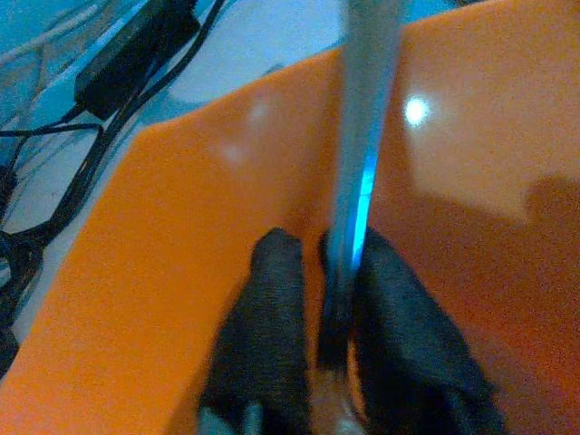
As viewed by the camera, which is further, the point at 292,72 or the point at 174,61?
the point at 174,61

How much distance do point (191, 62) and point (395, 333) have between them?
0.963ft

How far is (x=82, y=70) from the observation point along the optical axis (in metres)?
0.34

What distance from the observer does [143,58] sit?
309mm

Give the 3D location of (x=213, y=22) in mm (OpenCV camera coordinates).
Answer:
(-68, -169, 309)

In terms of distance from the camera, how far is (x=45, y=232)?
0.28 metres

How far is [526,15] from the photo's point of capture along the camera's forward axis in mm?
84

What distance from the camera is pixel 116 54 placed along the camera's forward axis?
307 mm

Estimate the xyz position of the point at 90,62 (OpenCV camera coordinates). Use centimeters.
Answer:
(-19.2, -14.9, 34.1)

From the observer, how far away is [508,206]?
0.09m

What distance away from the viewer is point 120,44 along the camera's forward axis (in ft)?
1.02

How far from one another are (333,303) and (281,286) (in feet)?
0.05

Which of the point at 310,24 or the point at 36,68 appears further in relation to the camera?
the point at 36,68

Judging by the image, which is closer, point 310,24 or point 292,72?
point 292,72

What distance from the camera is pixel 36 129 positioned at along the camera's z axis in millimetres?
369

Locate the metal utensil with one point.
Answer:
[363,163]

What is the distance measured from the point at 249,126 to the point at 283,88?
16 mm

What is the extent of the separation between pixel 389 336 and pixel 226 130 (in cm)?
7.9
